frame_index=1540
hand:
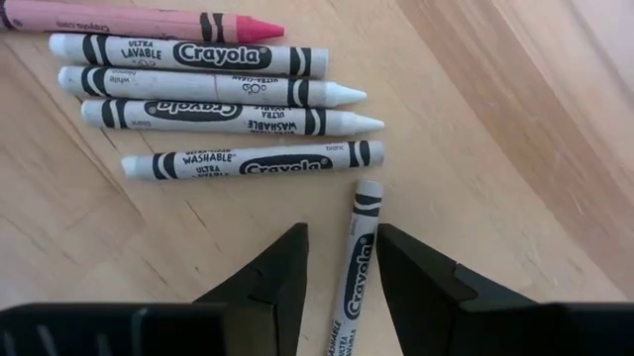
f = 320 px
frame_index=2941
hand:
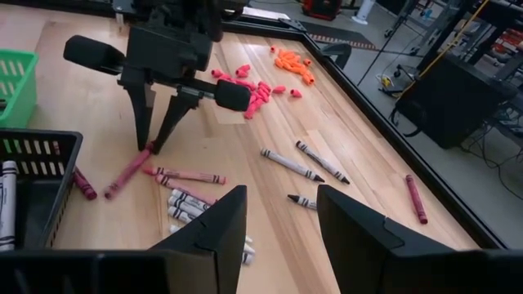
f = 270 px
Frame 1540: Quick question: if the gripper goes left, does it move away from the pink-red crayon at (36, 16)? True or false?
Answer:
False.
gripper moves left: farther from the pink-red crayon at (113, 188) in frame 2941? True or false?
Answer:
False.
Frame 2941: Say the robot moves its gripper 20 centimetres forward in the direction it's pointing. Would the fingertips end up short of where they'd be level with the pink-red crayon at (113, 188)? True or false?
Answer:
False.
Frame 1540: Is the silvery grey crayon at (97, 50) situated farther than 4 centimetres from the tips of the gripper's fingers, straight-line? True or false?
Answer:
True.
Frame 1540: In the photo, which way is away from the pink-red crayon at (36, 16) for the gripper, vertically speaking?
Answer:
down
